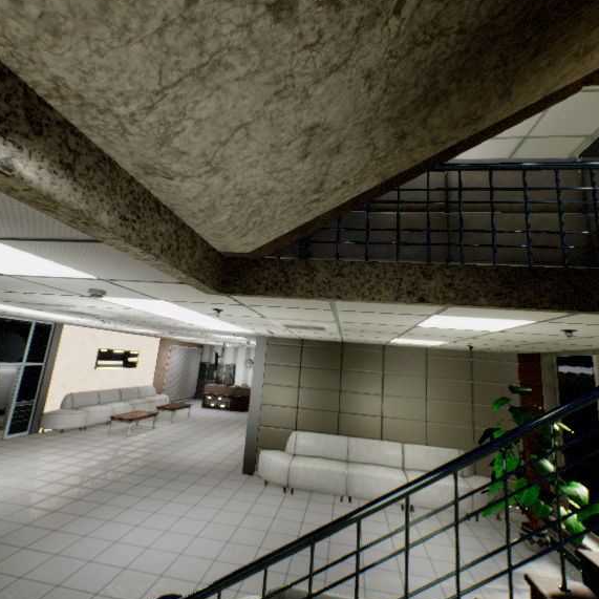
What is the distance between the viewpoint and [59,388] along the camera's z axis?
10.9 m

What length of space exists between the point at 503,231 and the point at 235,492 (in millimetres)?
6931

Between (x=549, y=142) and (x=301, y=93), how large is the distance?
254 inches

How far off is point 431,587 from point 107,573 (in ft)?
13.5

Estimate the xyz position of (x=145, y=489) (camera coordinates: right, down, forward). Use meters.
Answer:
(-3.07, 3.77, 6.83)

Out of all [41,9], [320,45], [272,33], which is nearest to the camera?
[41,9]

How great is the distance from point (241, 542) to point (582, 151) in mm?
8767

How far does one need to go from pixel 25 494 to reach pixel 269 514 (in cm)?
440

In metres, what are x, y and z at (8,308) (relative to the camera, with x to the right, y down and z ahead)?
(-5.88, 0.18, 6.76)

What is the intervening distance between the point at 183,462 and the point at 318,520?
417 centimetres

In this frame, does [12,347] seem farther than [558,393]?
Yes

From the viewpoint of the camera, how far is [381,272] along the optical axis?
2504 millimetres

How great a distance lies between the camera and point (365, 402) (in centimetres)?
813

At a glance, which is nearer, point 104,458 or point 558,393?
point 558,393

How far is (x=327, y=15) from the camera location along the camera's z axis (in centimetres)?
113

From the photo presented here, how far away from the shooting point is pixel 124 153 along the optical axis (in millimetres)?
1359

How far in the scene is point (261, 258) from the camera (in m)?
2.66

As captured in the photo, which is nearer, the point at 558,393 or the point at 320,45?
the point at 320,45

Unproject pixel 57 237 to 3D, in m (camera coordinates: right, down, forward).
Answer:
(-1.35, -0.35, 1.85)

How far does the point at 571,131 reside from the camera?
216 inches

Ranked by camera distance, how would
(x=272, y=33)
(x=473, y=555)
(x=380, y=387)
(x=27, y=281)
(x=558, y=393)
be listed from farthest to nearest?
(x=380, y=387), (x=558, y=393), (x=473, y=555), (x=27, y=281), (x=272, y=33)

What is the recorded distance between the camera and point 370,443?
25.6 ft

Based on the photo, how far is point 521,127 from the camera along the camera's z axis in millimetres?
5482
